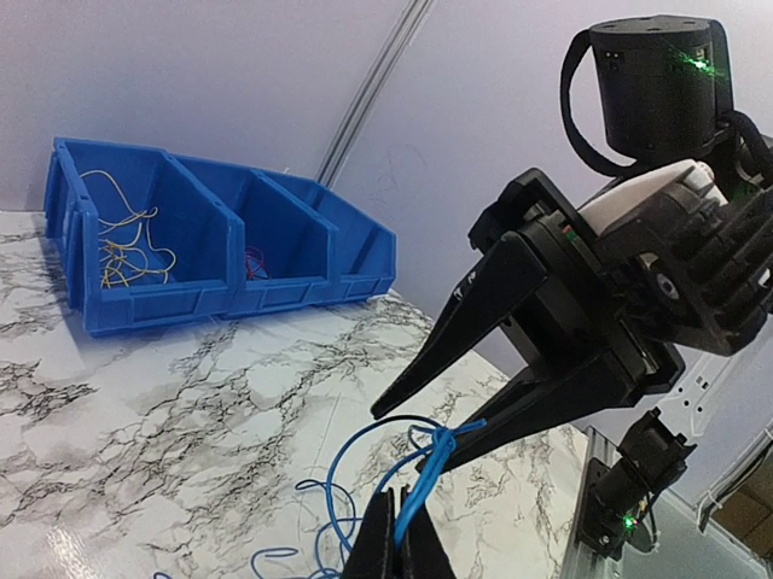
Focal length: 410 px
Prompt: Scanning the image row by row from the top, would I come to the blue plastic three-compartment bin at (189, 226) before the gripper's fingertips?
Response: Yes

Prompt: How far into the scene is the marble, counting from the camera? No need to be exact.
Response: About 25 centimetres

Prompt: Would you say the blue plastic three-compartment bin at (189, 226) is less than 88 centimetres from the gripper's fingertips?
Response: Yes

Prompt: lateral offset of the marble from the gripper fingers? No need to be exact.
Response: Left by 17 centimetres

